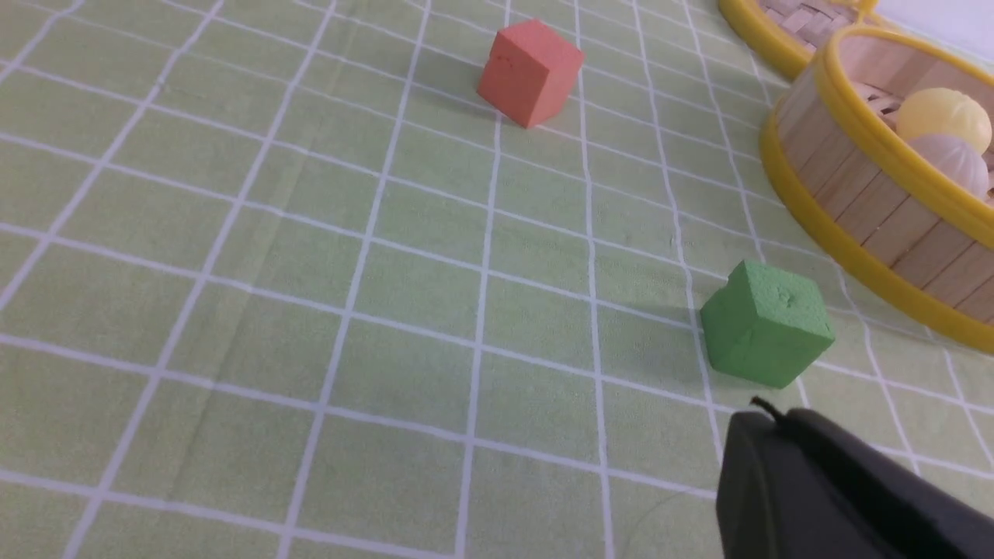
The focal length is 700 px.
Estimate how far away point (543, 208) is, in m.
0.32
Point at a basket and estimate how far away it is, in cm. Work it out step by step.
Location: (898, 223)
Opposite edges: (775, 189), (961, 189)
Size in pixels = 961 - 775 = 186 px
Physical size ≈ 9.2 cm
Depth = focal length × physical size / size in pixels = 700 × 9.2 / 186 = 34.6 cm
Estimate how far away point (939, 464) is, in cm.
29.6
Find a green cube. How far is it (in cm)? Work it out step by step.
Location: (764, 315)
Opposite edges: (704, 306), (829, 345)
Size in pixels = √((829 - 704)² + (345 - 306)²) = 131 px
Physical size ≈ 5.1 cm
Depth = focal length × physical size / size in pixels = 700 × 5.1 / 131 = 27.3 cm
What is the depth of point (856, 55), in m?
0.47
